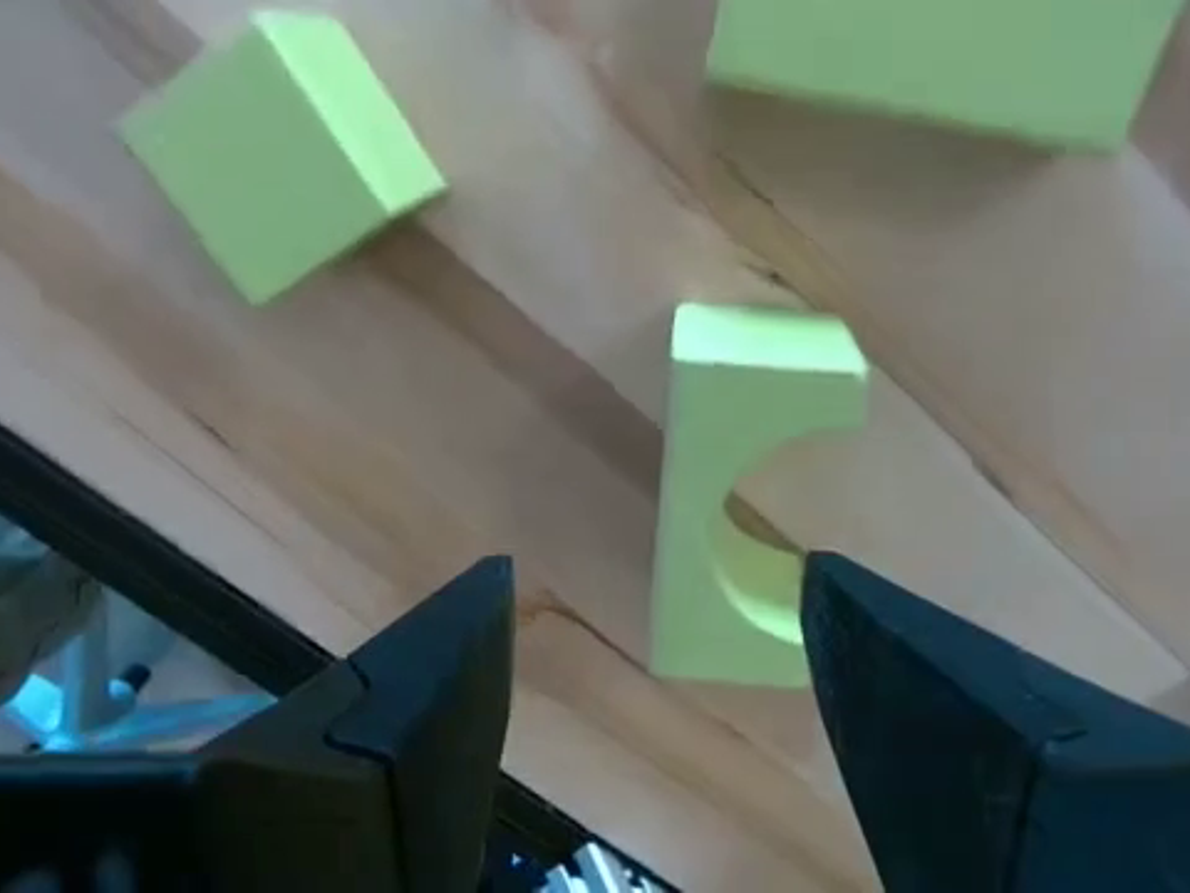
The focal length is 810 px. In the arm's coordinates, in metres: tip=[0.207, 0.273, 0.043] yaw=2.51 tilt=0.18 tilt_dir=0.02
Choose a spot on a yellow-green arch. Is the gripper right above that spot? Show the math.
Yellow-green arch: at (725, 618)
Where the gripper would land: (675, 498)
Gap right in the image ~ 0.010 m
Gap up in the image ~ -0.025 m
Image right, in the arm's axes = (cos(yaw), sin(yaw)) = (cos(2.51), sin(2.51)) = (-0.807, 0.590)
Image up, in the arm's axes = (-sin(yaw), cos(yaw)) = (-0.590, -0.807)
Move = gap right * image right + gap up * image up = 0.010 * (-0.807, 0.590) + (-0.025) * (-0.590, -0.807) = (0.007, 0.026) m
Target = tip + move = (0.207, 0.273) + (0.007, 0.026) = (0.214, 0.299) m
Length of the move = sqrt(0.007**2 + 0.026**2) = 0.027 m
Lined up (within 0.02 m)? 0.027 >= 0.02, so no
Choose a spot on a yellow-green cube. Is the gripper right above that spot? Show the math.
Yellow-green cube: at (286, 150)
Where the gripper would land: (675, 498)
Gap right in the image ~ -0.058 m
Gap up in the image ~ 0.053 m
Image right, in the arm's axes = (cos(yaw), sin(yaw)) = (cos(2.51), sin(2.51)) = (-0.807, 0.590)
Image up, in the arm's axes = (-sin(yaw), cos(yaw)) = (-0.590, -0.807)
Move = gap right * image right + gap up * image up = -0.058 * (-0.807, 0.590) + 0.053 * (-0.590, -0.807) = (0.016, -0.077) m
Target = tip + move = (0.207, 0.273) + (0.016, -0.077) = (0.223, 0.196) m
Length of the move = sqrt(0.016**2 + (-0.077)**2) = 0.079 m
Lined up (within 0.02 m)? 0.079 >= 0.02, so no
